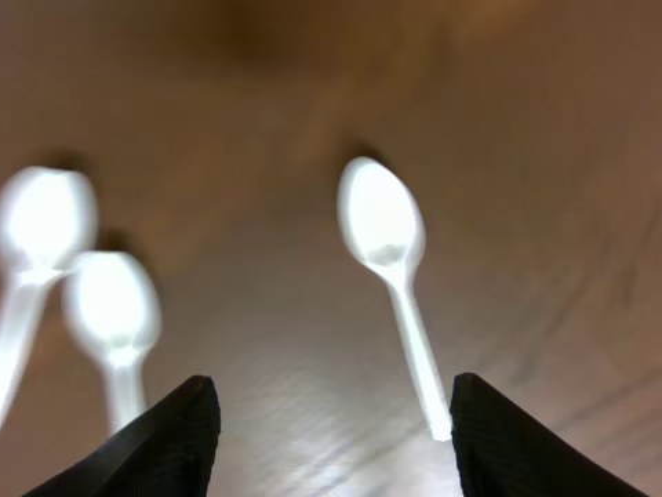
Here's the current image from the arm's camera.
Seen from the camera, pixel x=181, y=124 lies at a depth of 0.24 m.
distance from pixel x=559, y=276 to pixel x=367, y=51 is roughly 0.17 m
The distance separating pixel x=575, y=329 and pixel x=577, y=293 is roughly 0.02 m.
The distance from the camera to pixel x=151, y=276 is 0.25 m.
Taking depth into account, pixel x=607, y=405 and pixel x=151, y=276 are 0.28 m apart.
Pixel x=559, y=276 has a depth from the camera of 0.26 m.
